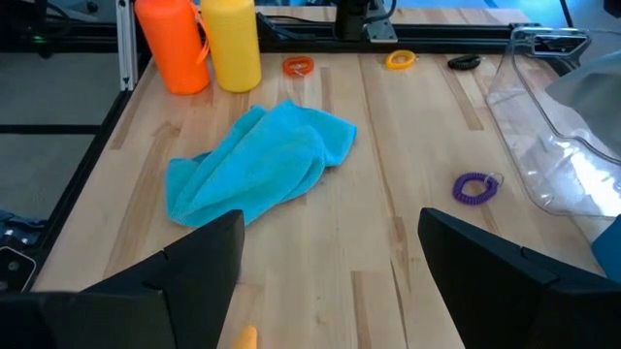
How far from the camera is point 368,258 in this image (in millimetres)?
335

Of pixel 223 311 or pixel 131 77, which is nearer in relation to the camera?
pixel 223 311

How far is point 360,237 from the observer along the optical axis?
0.349 metres

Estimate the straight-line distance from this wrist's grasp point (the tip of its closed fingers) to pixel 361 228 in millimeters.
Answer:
256

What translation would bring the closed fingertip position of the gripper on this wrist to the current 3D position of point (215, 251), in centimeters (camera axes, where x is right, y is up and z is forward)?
(-3.4, -0.2, -2.8)

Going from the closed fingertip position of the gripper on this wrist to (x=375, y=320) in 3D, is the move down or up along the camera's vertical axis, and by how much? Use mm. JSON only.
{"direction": "down", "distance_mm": 121}

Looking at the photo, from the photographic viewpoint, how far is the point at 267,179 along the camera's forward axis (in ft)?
1.151

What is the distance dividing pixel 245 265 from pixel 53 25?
0.617 metres

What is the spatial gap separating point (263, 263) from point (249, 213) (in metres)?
0.055

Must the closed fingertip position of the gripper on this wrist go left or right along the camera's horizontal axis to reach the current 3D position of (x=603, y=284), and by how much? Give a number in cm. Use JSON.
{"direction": "right", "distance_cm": 4.5}

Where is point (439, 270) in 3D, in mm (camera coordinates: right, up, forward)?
(39, -30, 94)

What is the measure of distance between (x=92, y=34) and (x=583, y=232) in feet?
2.701

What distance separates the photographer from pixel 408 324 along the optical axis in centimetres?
29.5

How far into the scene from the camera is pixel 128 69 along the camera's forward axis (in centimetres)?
50.2

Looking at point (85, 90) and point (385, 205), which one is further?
point (85, 90)

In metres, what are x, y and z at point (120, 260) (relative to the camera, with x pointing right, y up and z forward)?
(-0.197, -0.092, 0.329)

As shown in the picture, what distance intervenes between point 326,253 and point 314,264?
1.7cm

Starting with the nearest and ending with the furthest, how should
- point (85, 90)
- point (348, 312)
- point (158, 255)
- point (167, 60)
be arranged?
point (158, 255) < point (348, 312) < point (167, 60) < point (85, 90)

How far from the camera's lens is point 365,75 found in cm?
53.9

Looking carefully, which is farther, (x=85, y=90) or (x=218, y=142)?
(x=85, y=90)

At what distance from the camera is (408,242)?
0.347 metres

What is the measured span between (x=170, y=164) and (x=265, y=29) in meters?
0.301

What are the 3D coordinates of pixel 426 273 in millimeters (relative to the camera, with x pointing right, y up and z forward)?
(121, -105, 325)

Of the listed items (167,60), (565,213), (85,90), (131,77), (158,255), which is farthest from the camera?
(85,90)

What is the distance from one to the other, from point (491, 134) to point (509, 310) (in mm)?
454

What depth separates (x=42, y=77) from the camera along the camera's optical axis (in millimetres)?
1873

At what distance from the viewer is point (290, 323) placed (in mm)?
294
